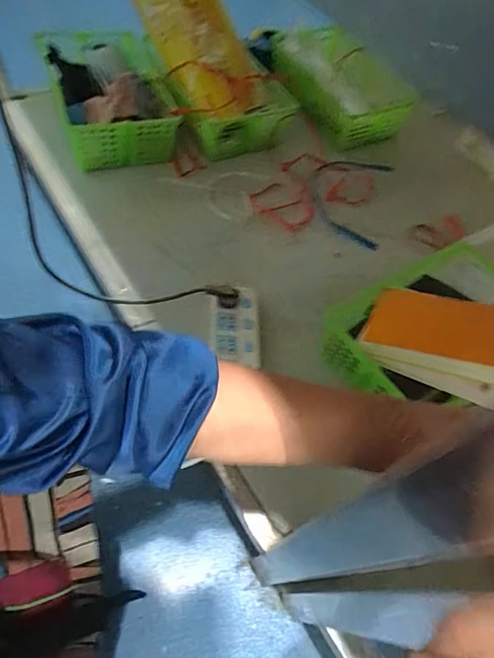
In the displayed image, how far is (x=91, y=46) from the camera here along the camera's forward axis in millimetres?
884

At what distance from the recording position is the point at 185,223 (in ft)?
2.644

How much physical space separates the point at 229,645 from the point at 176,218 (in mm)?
697

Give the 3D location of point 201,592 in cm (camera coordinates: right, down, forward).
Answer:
(-6.8, 39.4, 63.8)

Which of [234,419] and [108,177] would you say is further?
[108,177]

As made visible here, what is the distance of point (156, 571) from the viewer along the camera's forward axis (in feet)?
2.110

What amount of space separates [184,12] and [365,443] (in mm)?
869

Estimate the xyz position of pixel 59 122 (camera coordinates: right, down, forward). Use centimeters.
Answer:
(-34.5, -38.0, 78.7)

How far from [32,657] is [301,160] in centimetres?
92.7

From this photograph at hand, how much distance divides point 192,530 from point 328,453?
17.74 inches

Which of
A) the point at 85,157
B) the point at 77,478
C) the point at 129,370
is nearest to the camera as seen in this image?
the point at 129,370

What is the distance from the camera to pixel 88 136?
0.760m

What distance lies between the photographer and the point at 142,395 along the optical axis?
28.8 cm

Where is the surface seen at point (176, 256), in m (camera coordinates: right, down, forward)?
(-0.126, -0.131, 0.768)

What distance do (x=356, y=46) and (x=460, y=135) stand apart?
13.21 inches

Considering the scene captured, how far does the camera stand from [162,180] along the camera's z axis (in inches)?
33.09

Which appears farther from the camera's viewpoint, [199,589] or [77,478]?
[199,589]

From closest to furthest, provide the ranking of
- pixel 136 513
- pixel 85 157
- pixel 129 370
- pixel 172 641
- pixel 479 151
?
pixel 129 370 → pixel 172 641 → pixel 136 513 → pixel 85 157 → pixel 479 151

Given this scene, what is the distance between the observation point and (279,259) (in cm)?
81.4

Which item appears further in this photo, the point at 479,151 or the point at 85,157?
the point at 479,151

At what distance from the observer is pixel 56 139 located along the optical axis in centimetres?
79.7

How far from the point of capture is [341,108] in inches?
36.62

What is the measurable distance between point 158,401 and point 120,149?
0.672 meters
